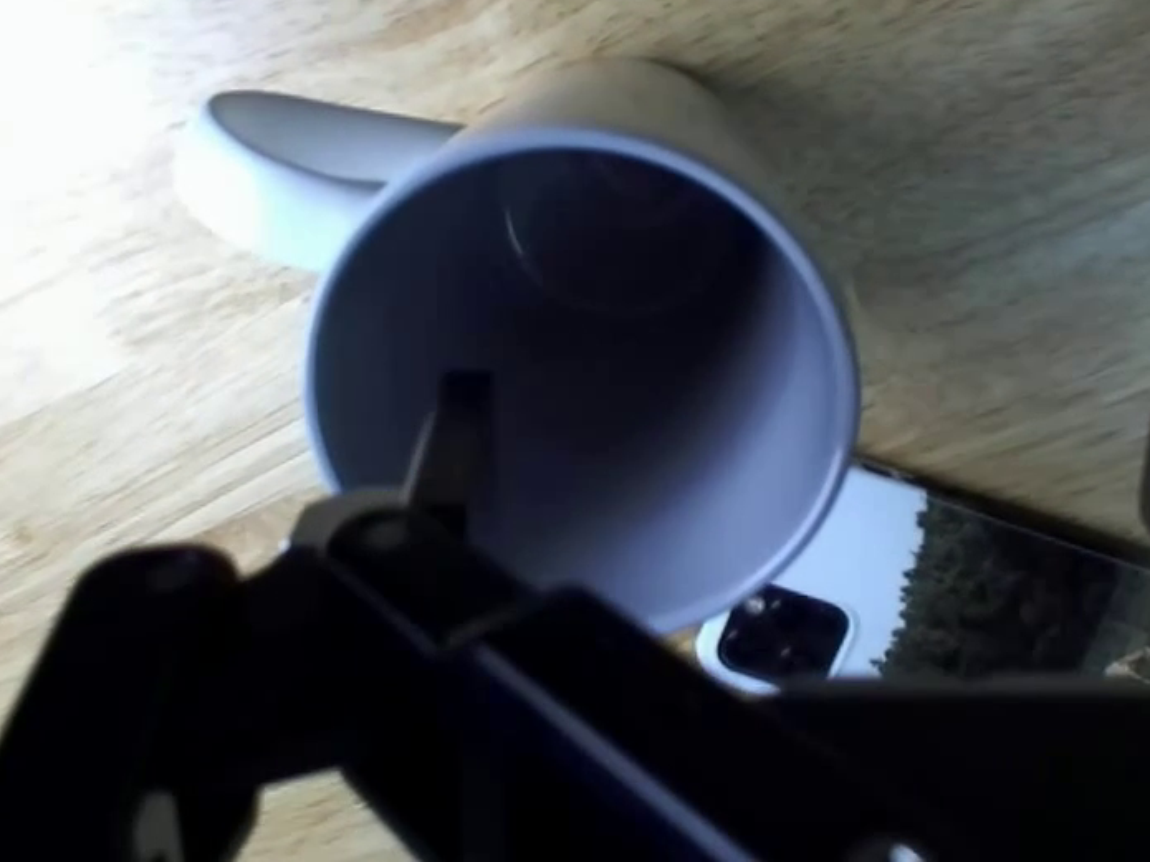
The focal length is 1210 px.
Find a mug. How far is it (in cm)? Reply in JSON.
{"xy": [555, 247], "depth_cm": 30.6}
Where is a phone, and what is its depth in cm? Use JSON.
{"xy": [945, 583], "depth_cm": 32.3}
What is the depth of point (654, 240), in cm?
30.4
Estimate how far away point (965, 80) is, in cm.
28.9
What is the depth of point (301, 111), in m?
0.23
